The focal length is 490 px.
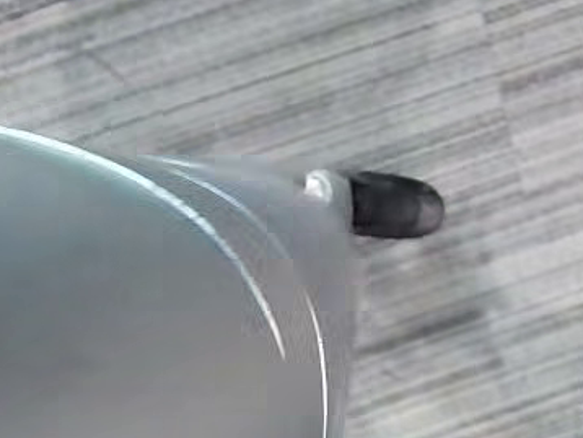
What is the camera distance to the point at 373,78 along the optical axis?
0.571 m

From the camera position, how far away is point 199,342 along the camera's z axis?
4.10 inches

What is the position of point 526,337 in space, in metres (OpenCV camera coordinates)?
(0.298, 0.148, 0.573)

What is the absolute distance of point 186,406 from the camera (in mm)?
92

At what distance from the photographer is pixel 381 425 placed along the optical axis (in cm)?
59.7

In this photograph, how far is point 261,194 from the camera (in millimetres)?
198

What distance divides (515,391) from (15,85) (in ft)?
2.229

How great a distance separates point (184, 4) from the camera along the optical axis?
0.593m

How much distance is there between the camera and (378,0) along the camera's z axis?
0.566 metres

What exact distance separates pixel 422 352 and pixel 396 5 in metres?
0.397

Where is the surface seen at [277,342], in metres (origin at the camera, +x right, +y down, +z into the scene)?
(-0.004, 0.032, 0.127)

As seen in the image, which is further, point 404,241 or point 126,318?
point 404,241

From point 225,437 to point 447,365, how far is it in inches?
21.56

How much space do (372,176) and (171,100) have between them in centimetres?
23.3

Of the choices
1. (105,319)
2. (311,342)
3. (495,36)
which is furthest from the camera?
(495,36)

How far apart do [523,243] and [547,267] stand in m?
0.045

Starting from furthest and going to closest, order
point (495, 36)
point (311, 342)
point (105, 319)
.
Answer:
point (495, 36) > point (311, 342) > point (105, 319)

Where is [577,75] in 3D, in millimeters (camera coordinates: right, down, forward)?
(323, -164, 542)

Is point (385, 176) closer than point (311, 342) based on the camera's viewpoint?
No

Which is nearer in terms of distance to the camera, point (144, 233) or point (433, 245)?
point (144, 233)

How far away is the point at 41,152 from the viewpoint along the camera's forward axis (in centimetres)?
11.4

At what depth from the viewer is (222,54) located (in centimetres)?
59.0

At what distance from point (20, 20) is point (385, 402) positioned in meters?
0.585
